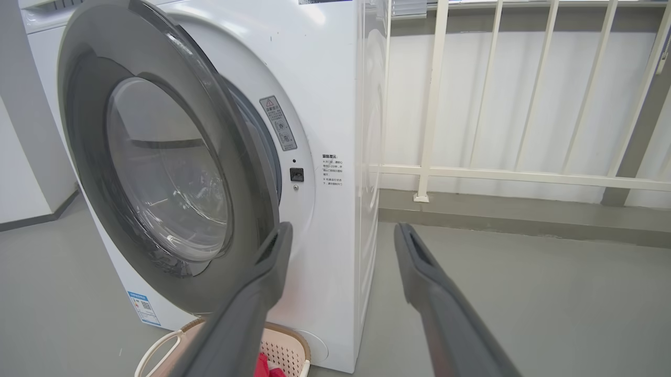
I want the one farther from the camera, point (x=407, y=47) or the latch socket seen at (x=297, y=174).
point (x=407, y=47)
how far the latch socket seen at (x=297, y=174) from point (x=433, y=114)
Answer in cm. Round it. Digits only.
95
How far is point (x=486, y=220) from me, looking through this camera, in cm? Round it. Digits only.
118
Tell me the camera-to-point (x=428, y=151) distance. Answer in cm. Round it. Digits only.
122
